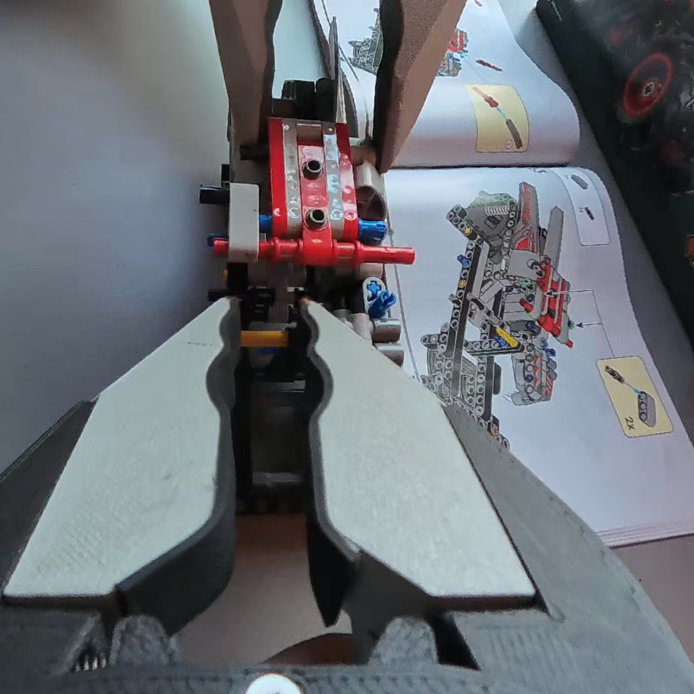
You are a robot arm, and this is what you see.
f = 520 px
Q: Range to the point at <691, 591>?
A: Approx. 9.1 in.
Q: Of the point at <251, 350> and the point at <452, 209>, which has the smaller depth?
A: The point at <251, 350>.
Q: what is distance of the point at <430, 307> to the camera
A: Approx. 9.8 in.
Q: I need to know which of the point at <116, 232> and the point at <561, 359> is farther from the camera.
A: The point at <561, 359>.
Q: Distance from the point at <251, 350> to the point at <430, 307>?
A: Approx. 4.3 in.
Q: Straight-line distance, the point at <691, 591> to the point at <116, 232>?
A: Approx. 11.2 in.
